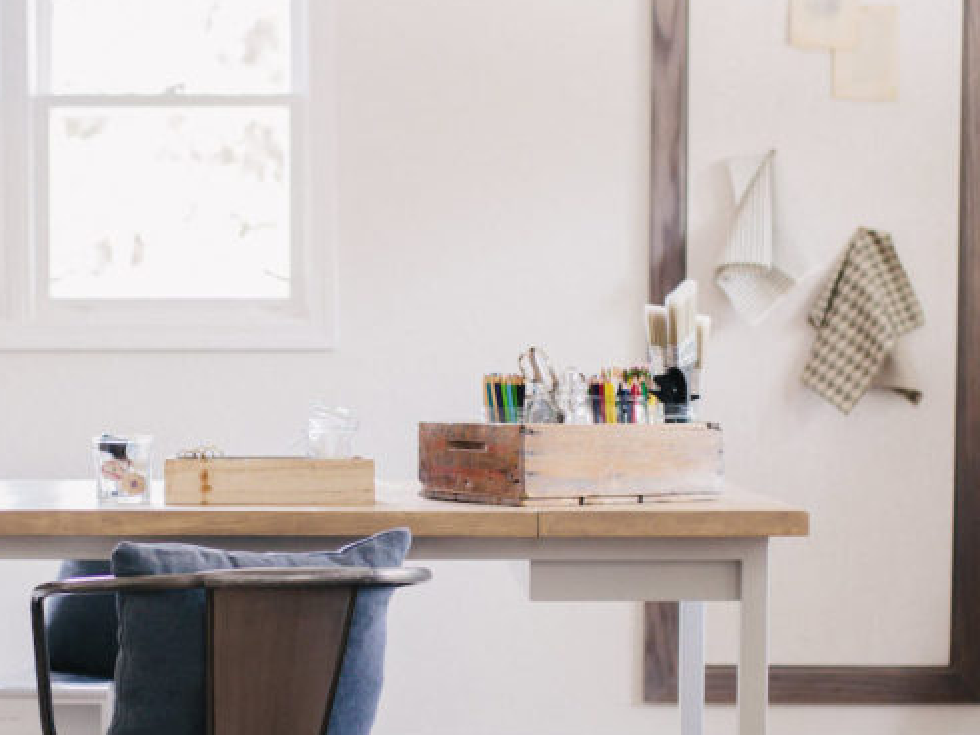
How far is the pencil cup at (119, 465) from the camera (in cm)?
267.8
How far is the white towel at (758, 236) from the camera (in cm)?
397.1
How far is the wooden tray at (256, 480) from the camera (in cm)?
264.5
